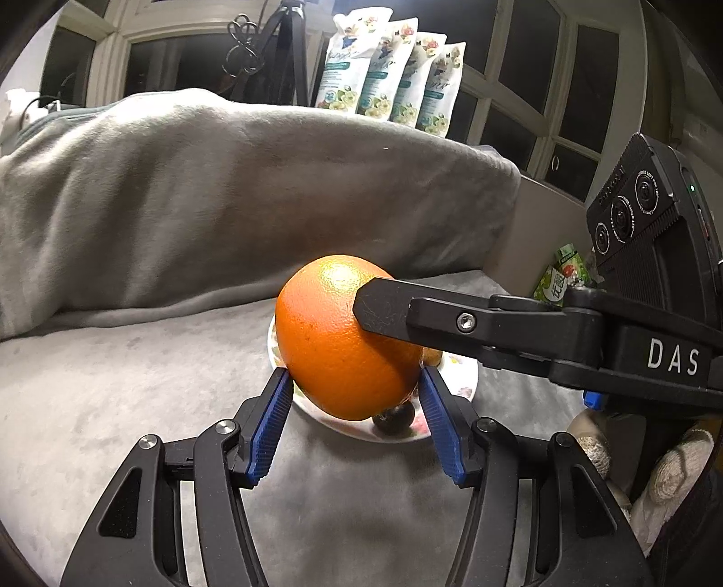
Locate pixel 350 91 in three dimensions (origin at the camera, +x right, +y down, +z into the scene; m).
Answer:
(-0.008, -0.320, 0.340)

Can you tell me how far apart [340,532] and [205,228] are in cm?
25.1

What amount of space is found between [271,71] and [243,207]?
144.1 centimetres

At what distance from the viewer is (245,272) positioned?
267mm

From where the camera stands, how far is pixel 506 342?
6.1cm

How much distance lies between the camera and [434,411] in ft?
0.31

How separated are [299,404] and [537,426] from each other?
0.701 feet

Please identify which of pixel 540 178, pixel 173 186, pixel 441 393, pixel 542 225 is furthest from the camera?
pixel 540 178

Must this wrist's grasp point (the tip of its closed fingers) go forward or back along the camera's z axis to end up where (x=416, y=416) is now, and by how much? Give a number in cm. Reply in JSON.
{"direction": "forward", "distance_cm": 5.6}

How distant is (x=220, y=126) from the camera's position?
169mm

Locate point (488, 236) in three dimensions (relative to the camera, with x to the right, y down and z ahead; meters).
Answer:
(0.211, -0.102, 0.399)

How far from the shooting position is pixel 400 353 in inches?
4.03

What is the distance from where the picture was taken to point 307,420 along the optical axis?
0.611 feet

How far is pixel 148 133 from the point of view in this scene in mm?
143

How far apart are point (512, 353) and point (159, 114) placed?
0.891 feet

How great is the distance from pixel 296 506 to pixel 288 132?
0.28m

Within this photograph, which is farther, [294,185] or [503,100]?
[503,100]

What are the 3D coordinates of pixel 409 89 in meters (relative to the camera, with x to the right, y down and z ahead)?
(0.092, -0.367, 0.376)

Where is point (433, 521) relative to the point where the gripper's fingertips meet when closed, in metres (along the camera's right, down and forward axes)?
(0.050, 0.109, 0.003)

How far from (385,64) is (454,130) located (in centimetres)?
100.9

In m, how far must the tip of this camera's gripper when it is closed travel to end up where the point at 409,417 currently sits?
0.06

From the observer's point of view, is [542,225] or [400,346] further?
[542,225]

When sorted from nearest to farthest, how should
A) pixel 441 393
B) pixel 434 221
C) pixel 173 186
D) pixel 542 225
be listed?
pixel 441 393 < pixel 173 186 < pixel 434 221 < pixel 542 225

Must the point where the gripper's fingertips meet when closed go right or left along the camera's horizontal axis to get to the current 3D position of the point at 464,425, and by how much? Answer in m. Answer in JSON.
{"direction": "right", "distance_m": 0.034}

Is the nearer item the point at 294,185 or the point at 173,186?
the point at 173,186

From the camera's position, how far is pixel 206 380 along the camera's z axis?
191 millimetres

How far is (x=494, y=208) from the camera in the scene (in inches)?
14.56
